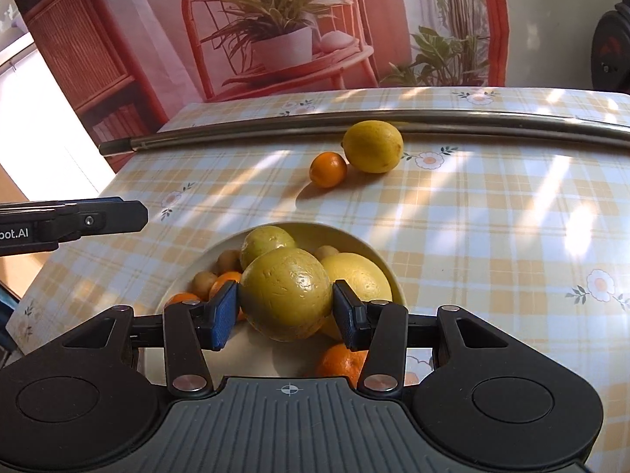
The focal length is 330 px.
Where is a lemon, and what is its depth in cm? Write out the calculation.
Pixel: (371, 144)
Opposite edges: (372, 120), (372, 173)
Span in the image = 173 - 120 = 53 px
True span ≈ 5.3 cm
Depth = focal length × true span / span in the image = 330 × 5.3 / 53 = 33.0 cm
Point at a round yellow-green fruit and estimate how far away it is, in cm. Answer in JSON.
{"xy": [284, 289], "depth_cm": 11.7}
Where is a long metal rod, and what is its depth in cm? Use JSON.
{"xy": [429, 122], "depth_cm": 33.8}
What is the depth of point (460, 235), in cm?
24.7
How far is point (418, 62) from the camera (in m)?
0.774
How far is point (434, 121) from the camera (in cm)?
33.5
